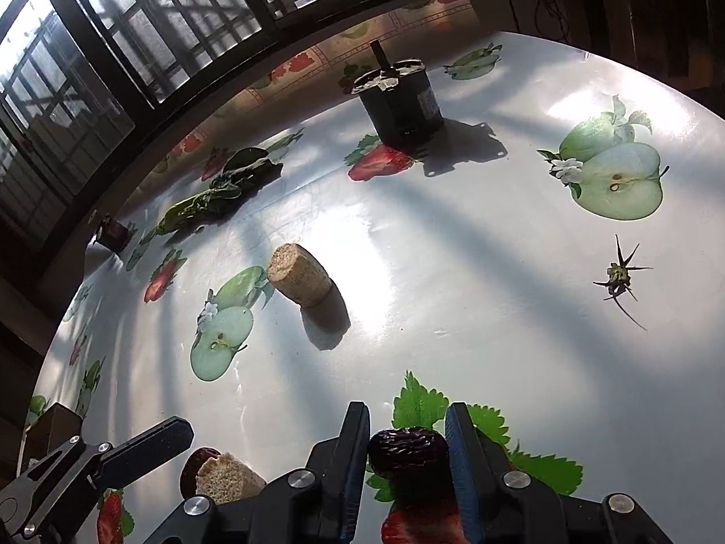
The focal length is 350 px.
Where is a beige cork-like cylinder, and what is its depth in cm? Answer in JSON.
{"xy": [293, 270], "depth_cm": 17.2}
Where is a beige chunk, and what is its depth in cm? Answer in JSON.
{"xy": [223, 479], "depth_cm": 12.8}
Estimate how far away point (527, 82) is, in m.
0.242
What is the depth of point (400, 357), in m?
0.154
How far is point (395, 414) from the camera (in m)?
0.140
